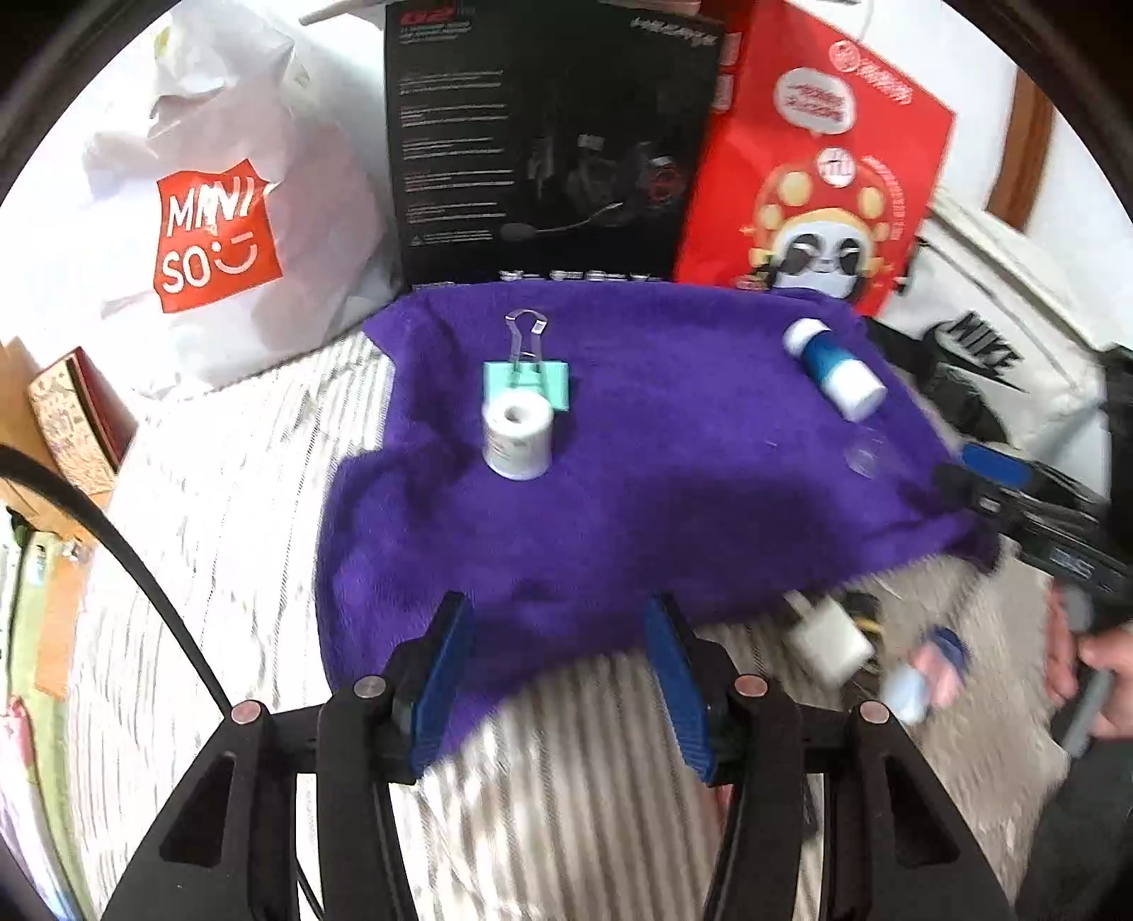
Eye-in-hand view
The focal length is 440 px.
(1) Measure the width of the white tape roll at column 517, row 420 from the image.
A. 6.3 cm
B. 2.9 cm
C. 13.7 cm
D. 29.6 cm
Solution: B
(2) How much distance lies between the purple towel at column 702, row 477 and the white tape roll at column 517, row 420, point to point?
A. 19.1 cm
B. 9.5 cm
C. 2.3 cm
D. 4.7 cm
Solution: B
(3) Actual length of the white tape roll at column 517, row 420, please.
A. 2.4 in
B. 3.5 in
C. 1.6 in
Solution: C
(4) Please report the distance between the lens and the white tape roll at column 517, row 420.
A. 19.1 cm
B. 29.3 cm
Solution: A
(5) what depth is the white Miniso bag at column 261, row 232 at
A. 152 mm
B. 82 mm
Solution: A
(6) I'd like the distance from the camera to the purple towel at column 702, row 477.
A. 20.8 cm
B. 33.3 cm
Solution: A
